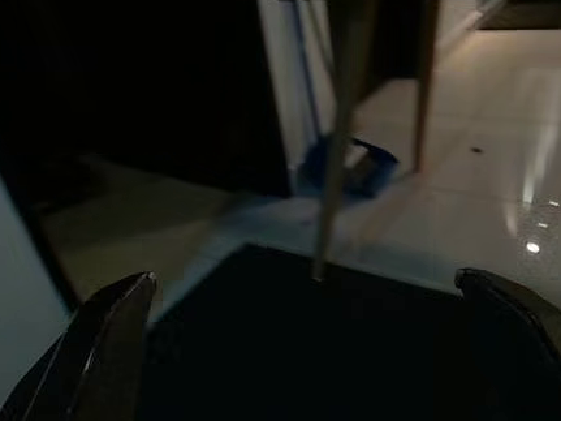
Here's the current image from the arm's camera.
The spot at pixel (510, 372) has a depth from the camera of 9.1 centimeters.
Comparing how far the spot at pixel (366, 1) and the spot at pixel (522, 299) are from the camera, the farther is the spot at pixel (366, 1).
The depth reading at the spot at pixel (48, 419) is 6.9 centimeters.
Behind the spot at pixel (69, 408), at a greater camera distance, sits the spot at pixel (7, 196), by 89.6 centimeters.
